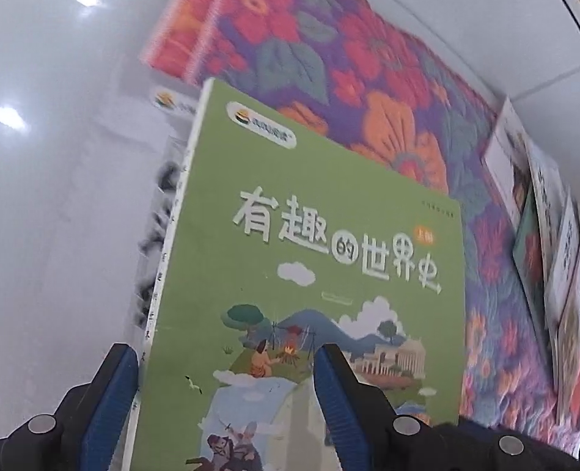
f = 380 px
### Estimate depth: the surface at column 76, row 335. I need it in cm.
Depth: 12.1 centimeters.

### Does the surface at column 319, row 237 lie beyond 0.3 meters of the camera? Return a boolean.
False

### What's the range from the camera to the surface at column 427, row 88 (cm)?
29.1 centimeters, roughly.

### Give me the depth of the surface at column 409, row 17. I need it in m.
I'd estimate 0.348 meters.

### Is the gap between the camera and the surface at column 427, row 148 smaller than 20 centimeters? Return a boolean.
False

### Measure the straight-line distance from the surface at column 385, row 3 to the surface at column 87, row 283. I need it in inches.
14.7 inches or so.

